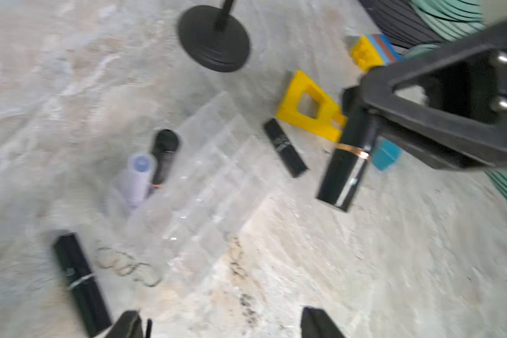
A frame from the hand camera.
- would 30 cm of forward travel leave the gripper short of the black lipstick at (x=166, y=156)
True or false?
- False.
- Could you tell me how far to the left or right the lilac lipstick at (x=137, y=180) is from the fingers (cm)? No need to be exact. Answer in a sentence.
- The TCP must translate sideways to align with the lilac lipstick at (x=137, y=180), by 6 cm left.
- What side-to-side motion aligns the claw with the black lipstick at (x=166, y=156) (cm)? No need to be exact. Answer in a sentence.
- Measured sideways from the fingers, the position of the black lipstick at (x=166, y=156) is 4 cm left.
- What forward distance along the tool axis separates the fingertips from the lilac lipstick at (x=137, y=180) (cm)? No need to be exact. Answer in a sentence.
- The axial distance from the jaws to the lilac lipstick at (x=137, y=180) is 11 cm.
